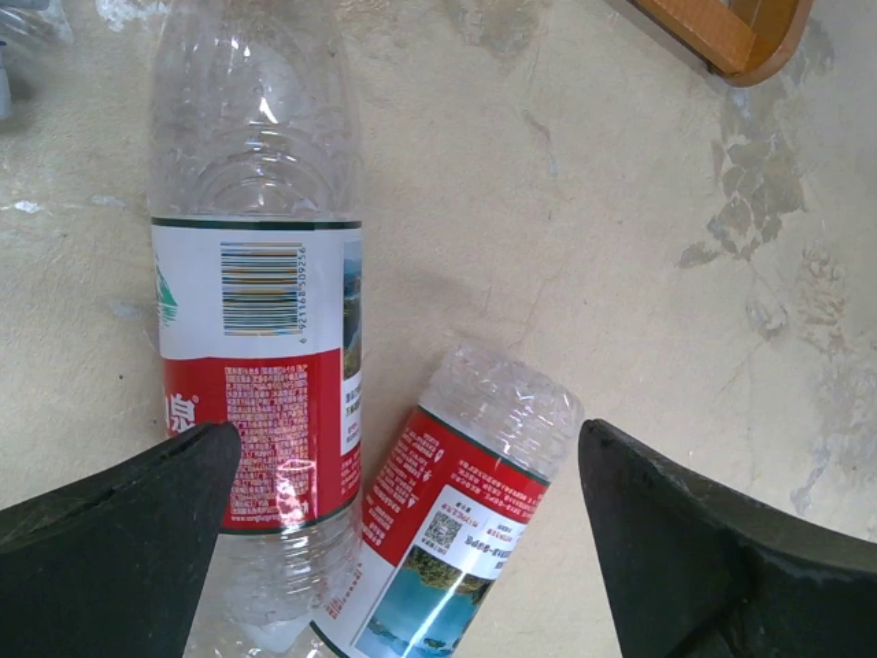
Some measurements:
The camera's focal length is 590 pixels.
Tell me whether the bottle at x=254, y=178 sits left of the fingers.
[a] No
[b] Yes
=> b
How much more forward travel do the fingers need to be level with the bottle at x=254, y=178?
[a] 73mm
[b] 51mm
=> a
